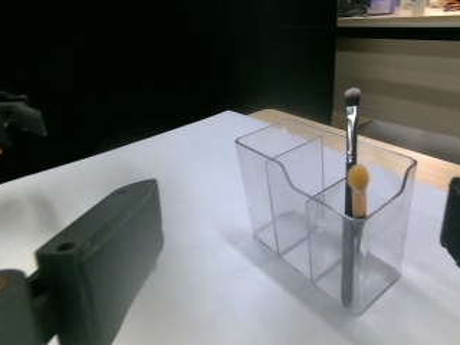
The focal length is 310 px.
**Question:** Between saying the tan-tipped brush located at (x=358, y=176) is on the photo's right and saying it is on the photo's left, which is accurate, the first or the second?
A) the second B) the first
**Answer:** B

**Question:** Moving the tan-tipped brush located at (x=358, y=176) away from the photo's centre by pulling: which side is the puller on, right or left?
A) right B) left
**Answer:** A

